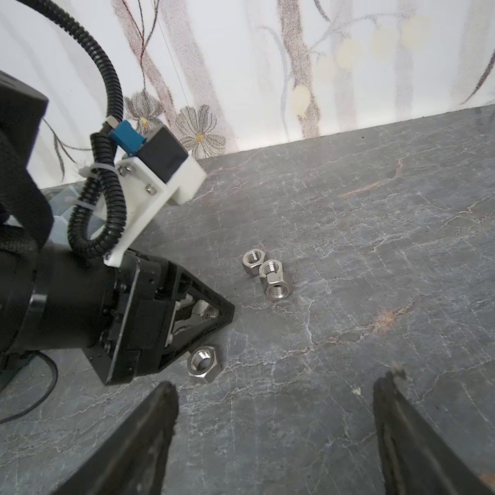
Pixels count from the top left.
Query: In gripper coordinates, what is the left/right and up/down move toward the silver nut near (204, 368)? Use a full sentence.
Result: It's 5.4 cm to the left and 10.5 cm down in the gripper's frame.
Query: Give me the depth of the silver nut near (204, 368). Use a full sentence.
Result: The z-distance from the camera to the silver nut near (204, 368) is 23.2 cm.
